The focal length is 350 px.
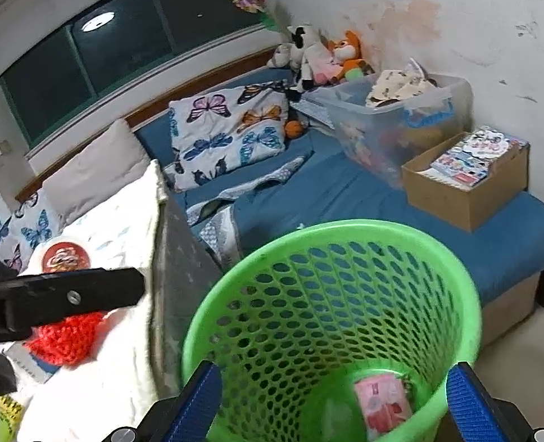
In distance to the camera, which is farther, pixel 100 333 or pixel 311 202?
pixel 311 202

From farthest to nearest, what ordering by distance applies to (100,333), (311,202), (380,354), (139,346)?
(311,202) → (380,354) → (100,333) → (139,346)

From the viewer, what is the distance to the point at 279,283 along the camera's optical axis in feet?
1.323

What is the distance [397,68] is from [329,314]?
1017 millimetres

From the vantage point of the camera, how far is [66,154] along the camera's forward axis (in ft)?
7.352

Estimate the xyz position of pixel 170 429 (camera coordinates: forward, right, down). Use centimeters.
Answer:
(7.6, -2.9, 5.2)

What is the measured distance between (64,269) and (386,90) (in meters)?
0.874

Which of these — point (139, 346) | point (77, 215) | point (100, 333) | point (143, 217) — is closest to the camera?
point (139, 346)

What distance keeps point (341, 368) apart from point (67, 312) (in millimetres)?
434

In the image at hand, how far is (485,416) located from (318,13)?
1.789 meters

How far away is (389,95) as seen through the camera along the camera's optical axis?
0.883 meters

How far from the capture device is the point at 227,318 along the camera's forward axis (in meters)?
0.367

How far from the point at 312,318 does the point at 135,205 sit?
39.5 cm

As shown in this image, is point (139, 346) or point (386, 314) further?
point (386, 314)

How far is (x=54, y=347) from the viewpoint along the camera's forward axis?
0.284 meters

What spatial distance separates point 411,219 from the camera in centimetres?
77.5

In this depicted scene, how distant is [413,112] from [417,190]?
20.0 centimetres

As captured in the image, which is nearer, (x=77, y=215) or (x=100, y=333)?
(x=100, y=333)

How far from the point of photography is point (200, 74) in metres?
2.299

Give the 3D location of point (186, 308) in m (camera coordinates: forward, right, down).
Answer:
(0.421, -0.110, 0.107)

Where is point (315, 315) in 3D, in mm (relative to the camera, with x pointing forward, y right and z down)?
(431, 55, 121)

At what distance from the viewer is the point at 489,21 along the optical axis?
0.595m

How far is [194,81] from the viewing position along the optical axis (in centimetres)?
193.8
